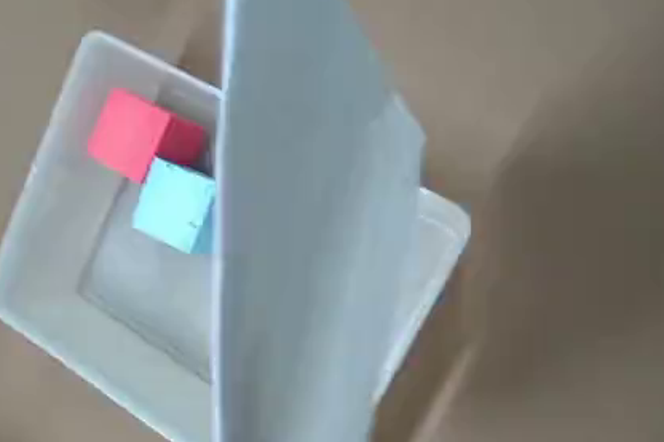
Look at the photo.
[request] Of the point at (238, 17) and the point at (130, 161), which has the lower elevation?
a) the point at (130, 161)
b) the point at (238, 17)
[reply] a
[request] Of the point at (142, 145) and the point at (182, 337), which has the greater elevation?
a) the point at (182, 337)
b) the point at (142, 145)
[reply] b
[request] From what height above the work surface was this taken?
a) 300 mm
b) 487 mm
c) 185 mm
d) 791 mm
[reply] b
